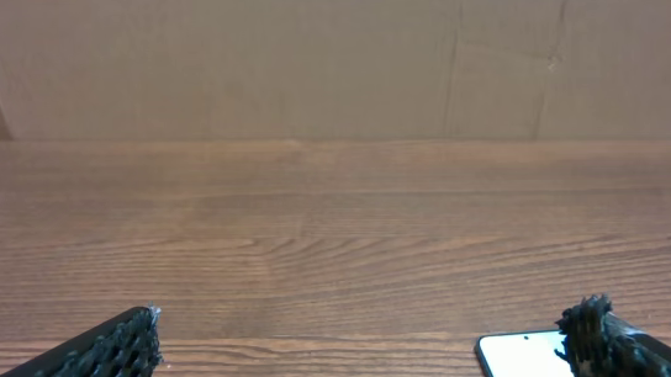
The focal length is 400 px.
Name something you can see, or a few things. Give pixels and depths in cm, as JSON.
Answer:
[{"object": "cardboard wall", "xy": [350, 51], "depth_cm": 56.7}]

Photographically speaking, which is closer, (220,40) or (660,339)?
(660,339)

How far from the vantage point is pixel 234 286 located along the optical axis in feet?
1.147

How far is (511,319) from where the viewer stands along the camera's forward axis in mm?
309

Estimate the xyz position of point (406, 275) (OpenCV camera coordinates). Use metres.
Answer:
(0.064, 0.078, 0.358)

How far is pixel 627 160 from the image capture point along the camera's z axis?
54.9 centimetres

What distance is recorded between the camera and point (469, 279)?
13.82 inches

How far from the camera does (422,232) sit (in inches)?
16.26

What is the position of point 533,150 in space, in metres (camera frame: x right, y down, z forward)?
(0.294, -0.056, 0.582)

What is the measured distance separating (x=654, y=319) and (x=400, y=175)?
298 mm

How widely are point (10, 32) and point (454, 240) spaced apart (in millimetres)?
647

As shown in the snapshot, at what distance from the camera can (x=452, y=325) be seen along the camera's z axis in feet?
1.005

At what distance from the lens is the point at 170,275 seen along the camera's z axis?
1.189 ft

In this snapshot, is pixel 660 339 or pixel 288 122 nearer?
pixel 660 339

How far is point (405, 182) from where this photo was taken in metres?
0.503

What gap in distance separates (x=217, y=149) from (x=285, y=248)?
262 mm

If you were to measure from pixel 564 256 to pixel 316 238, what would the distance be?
0.789ft

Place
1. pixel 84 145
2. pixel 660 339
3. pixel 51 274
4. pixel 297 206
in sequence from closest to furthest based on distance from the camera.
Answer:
pixel 660 339 → pixel 51 274 → pixel 297 206 → pixel 84 145
